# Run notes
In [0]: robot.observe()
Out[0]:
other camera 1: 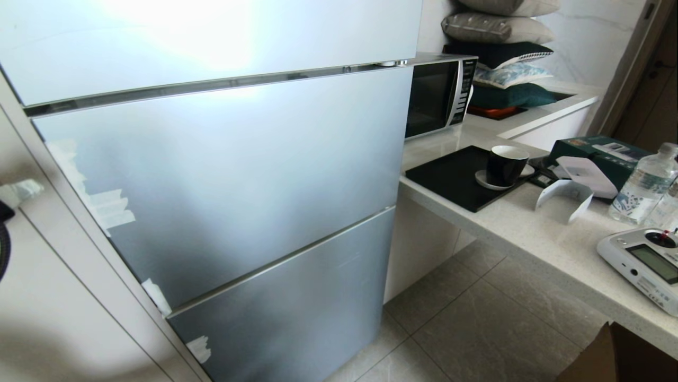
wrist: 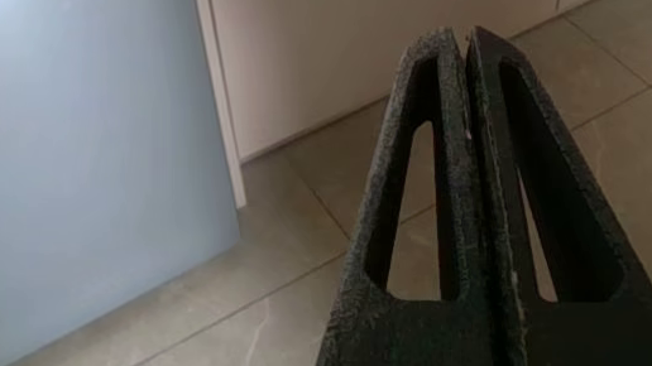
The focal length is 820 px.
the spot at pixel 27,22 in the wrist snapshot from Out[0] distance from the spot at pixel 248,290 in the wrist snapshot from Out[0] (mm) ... 503
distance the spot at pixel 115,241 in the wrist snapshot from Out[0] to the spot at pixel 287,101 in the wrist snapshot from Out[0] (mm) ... 282
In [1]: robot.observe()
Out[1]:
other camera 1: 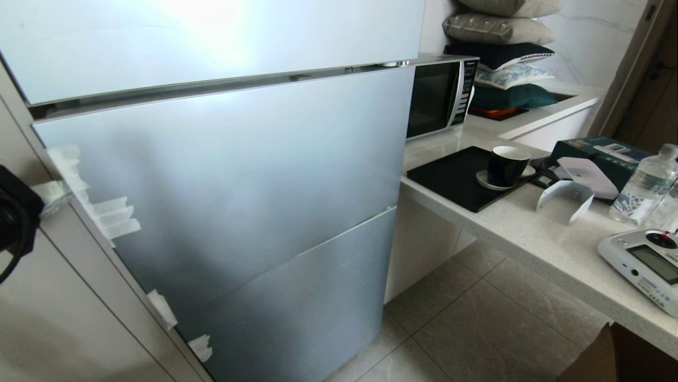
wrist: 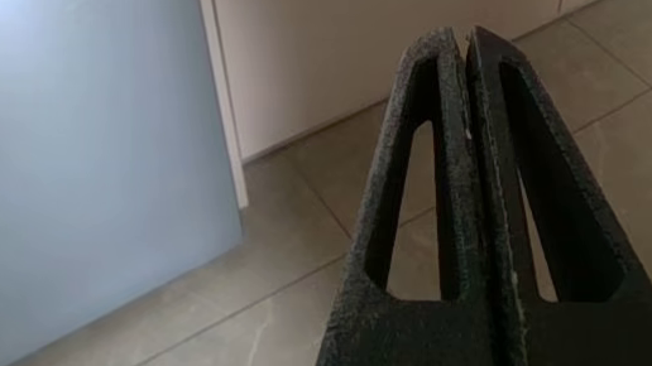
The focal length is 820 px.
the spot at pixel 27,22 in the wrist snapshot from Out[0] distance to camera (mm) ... 740
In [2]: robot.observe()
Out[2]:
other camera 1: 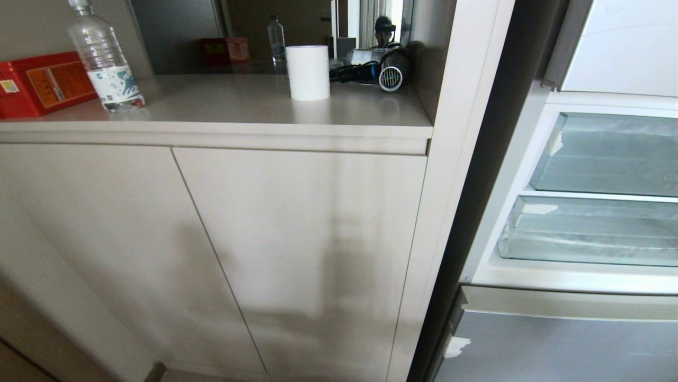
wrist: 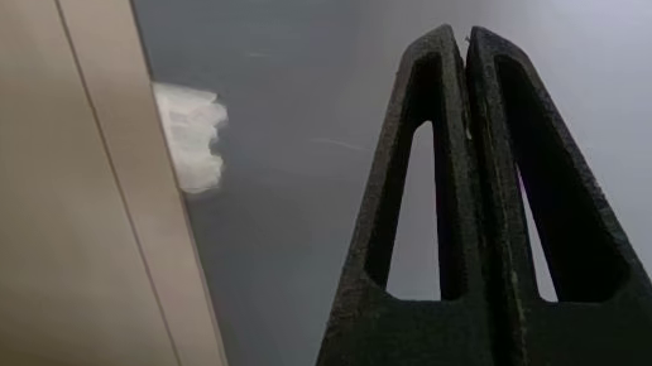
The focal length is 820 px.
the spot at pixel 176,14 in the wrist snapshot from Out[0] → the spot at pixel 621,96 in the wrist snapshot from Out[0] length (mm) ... 776
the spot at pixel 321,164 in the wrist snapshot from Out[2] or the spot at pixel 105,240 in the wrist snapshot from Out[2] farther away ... spot at pixel 105,240 in the wrist snapshot from Out[2]
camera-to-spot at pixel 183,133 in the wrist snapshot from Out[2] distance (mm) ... 483
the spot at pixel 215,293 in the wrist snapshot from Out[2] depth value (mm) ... 616
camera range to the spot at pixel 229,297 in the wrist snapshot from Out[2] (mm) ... 617
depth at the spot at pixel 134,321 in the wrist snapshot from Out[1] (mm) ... 1105
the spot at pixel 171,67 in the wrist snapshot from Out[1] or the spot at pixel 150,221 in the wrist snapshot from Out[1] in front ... spot at pixel 171,67 in the wrist snapshot from Out[1]
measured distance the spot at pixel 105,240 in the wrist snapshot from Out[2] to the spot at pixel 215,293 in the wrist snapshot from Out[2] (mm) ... 173
